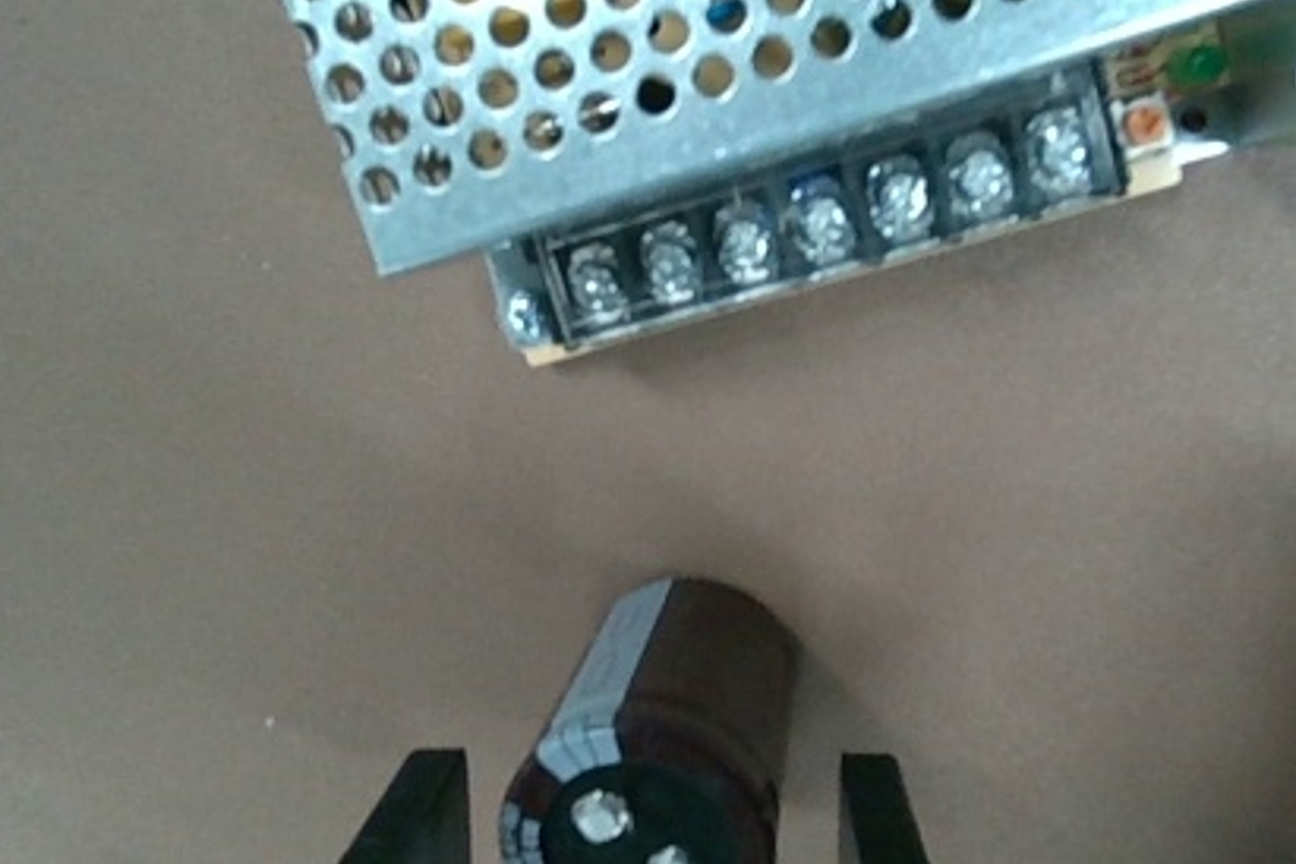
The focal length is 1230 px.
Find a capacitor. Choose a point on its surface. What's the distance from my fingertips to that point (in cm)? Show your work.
Where the fingertips would meet: pixel (649, 863), depth ≈ 16.4 cm
Capacitor: pixel (641, 805), depth ≈ 12.2 cm
Ahead = object depth − fingertip depth = 12.2 − 16.4 = -4.2 cm
Right of the fingertips ≈ 0.2 cm
Down from the fingertips ≈ -2.2 cm
Total distance = √(ahead² + right² + down²) = √((-4.2)² + 0.2² + (-2.2)²) = 4.7 cm
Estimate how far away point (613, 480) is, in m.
0.166
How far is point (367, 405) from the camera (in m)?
0.168
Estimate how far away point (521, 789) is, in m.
0.124
